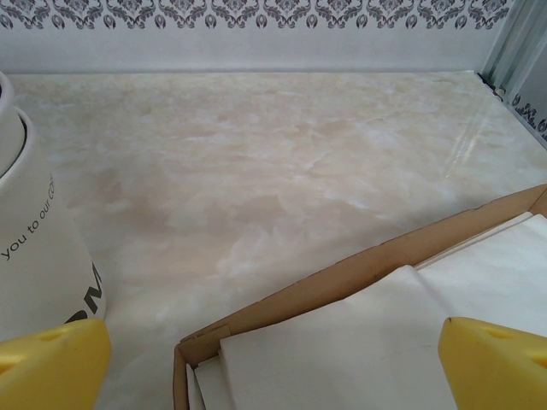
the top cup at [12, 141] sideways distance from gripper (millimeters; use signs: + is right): -83
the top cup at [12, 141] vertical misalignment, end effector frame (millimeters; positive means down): -46
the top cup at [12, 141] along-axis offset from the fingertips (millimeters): 35
